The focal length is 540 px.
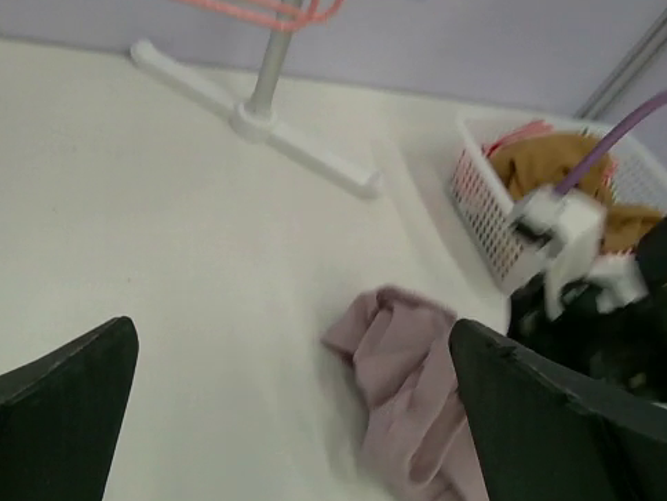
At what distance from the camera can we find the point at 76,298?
0.47 m

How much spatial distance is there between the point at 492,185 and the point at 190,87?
0.40 m

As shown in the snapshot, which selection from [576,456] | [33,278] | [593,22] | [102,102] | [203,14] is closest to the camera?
[576,456]

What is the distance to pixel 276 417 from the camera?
18.45 inches

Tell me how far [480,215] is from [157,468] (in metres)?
0.48

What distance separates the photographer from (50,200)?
523 mm

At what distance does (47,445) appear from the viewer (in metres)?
0.09

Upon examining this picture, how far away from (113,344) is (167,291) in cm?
39.6

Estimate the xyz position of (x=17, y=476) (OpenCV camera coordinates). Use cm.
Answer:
(-5.1, 3.7, 8.3)

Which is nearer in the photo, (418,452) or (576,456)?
(576,456)

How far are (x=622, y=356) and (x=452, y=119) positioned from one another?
2.112 ft

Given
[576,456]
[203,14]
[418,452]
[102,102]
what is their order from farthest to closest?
[203,14]
[102,102]
[418,452]
[576,456]

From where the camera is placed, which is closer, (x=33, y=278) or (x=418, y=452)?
(x=418, y=452)

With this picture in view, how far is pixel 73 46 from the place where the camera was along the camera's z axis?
0.68m

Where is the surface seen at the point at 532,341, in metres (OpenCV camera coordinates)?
(0.126, 0.058, 0.347)

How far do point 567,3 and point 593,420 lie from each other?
36.69 inches

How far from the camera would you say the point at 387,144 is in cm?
79.2

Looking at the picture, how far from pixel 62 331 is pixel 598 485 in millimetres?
458

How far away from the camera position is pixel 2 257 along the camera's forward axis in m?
0.47

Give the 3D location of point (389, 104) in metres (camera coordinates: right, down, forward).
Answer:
(0.088, -0.232, 0.862)

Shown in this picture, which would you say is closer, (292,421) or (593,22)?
(292,421)

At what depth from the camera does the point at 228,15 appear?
2.340 feet

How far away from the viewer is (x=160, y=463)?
410 millimetres
